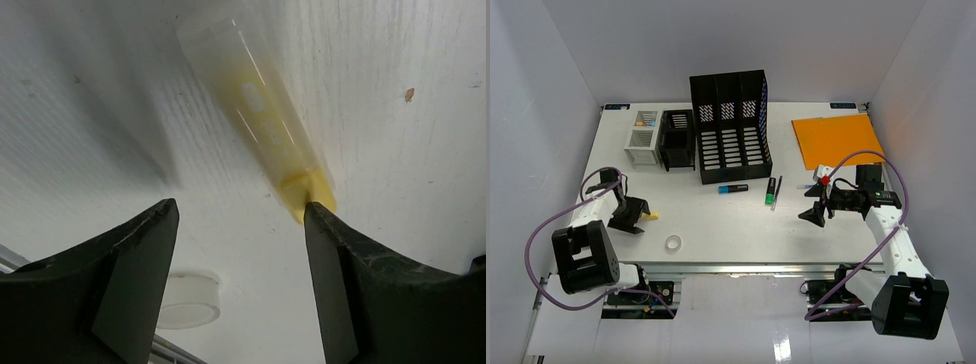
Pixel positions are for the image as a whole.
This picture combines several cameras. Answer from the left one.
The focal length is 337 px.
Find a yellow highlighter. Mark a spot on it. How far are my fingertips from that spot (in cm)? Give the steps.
Where the fingertips would meet: at (239, 206), depth: about 14.9 cm
Yellow highlighter: at (258, 123), depth: about 12.4 cm
Ahead = object depth - fingertip depth = 12.4 - 14.9 = -2.5 cm
Right of the fingertips: about 0.8 cm
Down from the fingertips: about -3.3 cm
Distance = sqrt(ahead^2 + right^2 + down^2) = sqrt((-2.5)^2 + 0.8^2 + (-3.3)^2) = 4.2 cm
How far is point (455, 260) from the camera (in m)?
0.28
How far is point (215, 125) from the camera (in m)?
0.13
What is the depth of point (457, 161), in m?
0.17
